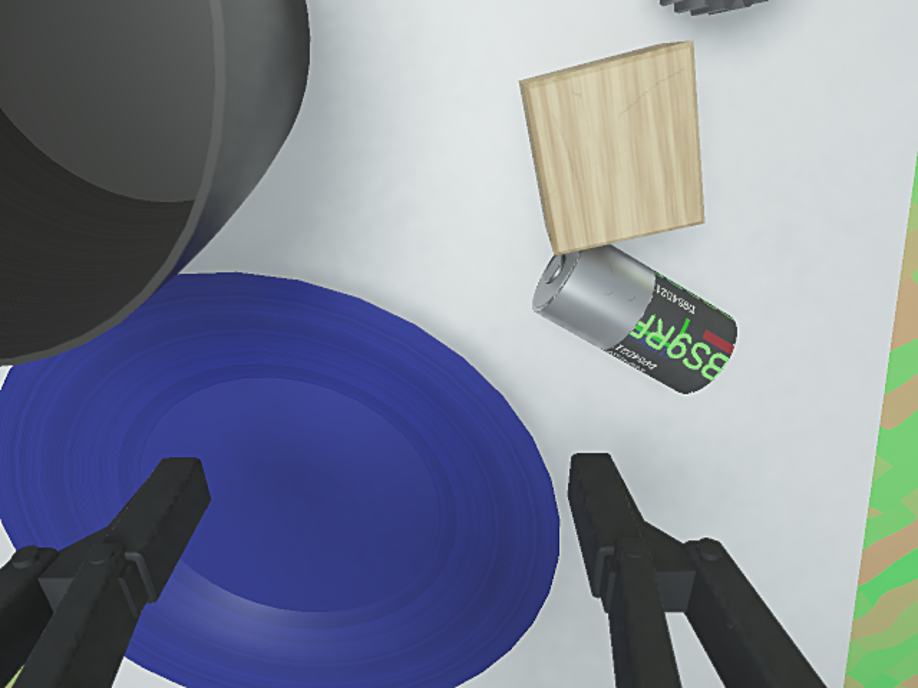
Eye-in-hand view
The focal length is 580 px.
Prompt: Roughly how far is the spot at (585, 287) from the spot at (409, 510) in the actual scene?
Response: approximately 11.0 cm

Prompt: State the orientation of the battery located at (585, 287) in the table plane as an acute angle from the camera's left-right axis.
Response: approximately 29°

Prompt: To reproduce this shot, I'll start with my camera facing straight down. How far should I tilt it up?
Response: approximately 26°

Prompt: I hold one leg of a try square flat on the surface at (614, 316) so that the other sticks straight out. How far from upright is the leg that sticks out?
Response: approximately 0°

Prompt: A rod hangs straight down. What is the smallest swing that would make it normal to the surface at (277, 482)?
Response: approximately 0°

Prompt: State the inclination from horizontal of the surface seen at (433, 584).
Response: approximately 23°

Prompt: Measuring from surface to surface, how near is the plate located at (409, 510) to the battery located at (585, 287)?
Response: approximately 2.3 cm

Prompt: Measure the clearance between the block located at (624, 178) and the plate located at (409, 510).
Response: approximately 4.0 cm

